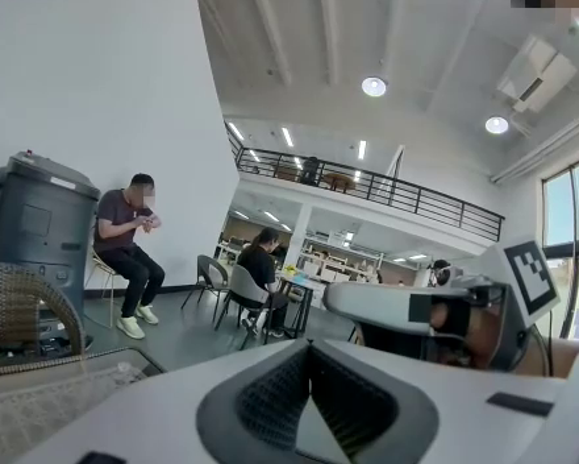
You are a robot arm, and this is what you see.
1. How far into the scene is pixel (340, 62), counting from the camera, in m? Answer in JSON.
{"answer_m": 4.47}
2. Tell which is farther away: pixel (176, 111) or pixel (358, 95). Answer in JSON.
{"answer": "pixel (358, 95)"}
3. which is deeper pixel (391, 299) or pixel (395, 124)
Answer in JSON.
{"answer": "pixel (395, 124)"}
